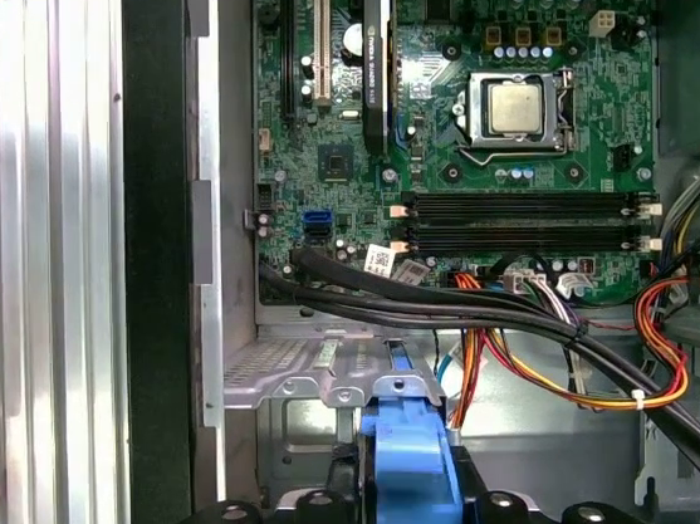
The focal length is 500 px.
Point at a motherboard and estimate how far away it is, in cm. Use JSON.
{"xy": [454, 121], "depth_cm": 30.5}
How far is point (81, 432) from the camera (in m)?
0.327
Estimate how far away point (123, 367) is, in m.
0.325
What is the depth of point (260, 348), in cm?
27.3
